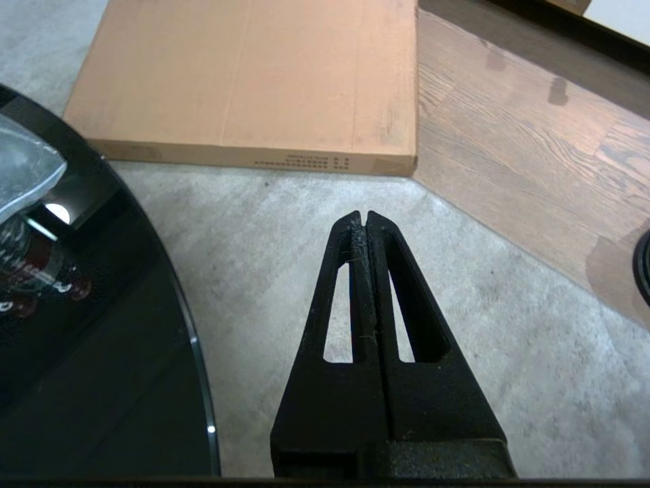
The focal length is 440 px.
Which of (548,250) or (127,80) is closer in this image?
(548,250)

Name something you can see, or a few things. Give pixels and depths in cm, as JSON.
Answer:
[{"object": "flat brown cardboard box", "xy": [251, 74], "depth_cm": 91.8}]

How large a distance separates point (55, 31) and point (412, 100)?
896 mm

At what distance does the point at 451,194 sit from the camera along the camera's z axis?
87.7 centimetres

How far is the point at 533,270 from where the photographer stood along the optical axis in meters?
0.804

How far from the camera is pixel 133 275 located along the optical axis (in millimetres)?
355

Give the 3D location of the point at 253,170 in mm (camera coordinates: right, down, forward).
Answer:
(-145, -149, 909)

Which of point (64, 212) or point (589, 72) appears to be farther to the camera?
point (589, 72)

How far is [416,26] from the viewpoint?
0.986 metres

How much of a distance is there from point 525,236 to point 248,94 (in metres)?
0.607

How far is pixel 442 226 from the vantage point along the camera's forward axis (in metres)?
0.846

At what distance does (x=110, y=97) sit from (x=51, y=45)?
0.342m

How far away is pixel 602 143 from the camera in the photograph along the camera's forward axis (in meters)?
0.921

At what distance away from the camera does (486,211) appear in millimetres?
860

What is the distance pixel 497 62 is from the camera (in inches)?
40.24

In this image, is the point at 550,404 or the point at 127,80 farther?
the point at 127,80

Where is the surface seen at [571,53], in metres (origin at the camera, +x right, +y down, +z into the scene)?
(0.572, -0.443, 1.024)

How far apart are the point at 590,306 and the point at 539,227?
0.168m
